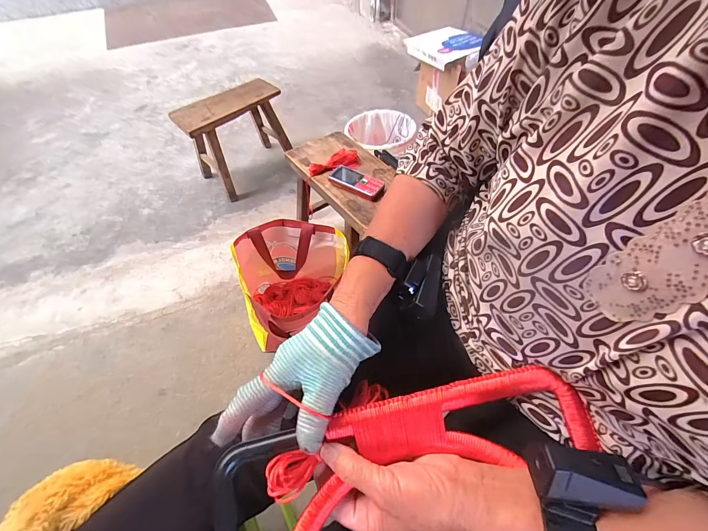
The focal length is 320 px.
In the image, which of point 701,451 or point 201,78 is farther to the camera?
point 201,78

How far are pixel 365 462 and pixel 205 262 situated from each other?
0.896m

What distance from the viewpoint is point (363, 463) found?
0.854 feet

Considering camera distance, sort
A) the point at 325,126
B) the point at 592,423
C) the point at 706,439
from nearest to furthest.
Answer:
the point at 706,439, the point at 592,423, the point at 325,126

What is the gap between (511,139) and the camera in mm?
264

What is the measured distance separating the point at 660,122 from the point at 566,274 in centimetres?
9.9

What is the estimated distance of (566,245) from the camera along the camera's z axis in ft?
0.697

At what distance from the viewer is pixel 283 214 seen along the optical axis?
1150 millimetres

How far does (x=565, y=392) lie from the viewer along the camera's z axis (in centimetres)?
28.4

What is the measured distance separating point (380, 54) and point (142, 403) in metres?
1.720

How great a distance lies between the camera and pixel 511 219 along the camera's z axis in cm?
24.3

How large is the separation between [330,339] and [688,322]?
0.231 m

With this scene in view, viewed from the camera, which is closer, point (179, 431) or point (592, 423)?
point (592, 423)

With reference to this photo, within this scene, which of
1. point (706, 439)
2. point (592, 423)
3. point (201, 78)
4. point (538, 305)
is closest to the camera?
point (706, 439)

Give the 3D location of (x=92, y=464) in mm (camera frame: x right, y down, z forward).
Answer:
(-333, 253, 404)

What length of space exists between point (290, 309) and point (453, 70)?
3.218 feet

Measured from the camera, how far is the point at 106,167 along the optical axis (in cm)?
129.7

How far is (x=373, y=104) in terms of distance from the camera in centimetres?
144.6

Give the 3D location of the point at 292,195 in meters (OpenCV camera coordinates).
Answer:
(-0.229, -0.262, 1.183)

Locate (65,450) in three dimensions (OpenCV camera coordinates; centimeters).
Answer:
(-63.2, 40.4, 69.5)

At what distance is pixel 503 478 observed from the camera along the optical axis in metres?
0.254

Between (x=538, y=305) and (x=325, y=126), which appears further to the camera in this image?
(x=325, y=126)

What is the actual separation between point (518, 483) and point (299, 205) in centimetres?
79.6
